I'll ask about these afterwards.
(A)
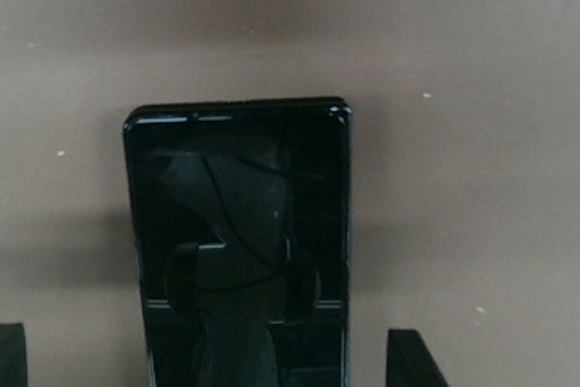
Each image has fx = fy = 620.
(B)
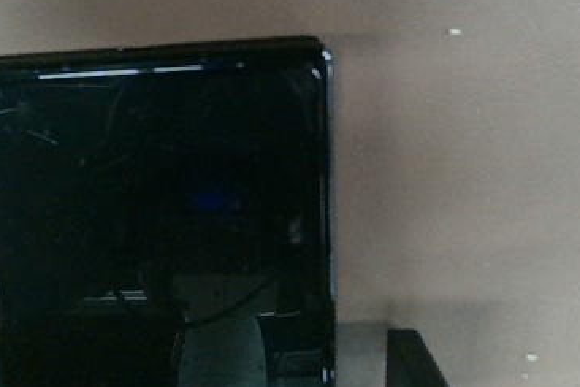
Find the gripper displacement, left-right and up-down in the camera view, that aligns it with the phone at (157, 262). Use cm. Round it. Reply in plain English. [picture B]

Approximately 1 cm left and 4 cm up.

